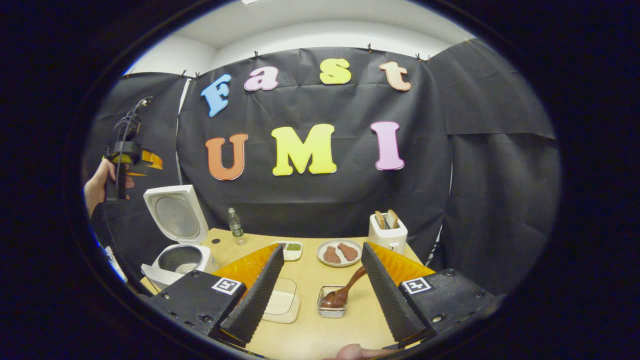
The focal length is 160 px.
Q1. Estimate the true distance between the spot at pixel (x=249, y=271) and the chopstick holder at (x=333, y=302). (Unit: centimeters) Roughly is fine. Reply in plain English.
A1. From the spot at pixel (x=249, y=271) to the chopstick holder at (x=333, y=302) it is 35 cm.

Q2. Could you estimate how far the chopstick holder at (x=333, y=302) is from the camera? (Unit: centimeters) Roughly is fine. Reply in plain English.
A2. The distance from the camera to the chopstick holder at (x=333, y=302) comes out to 30 cm.

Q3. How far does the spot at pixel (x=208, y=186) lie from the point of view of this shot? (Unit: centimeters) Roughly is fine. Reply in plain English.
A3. Along the camera's viewing axis, the spot at pixel (x=208, y=186) is 87 cm out.

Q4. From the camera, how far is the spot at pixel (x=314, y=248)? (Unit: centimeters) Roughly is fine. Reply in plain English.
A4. The estimated depth of the spot at pixel (x=314, y=248) from the camera is 71 cm.

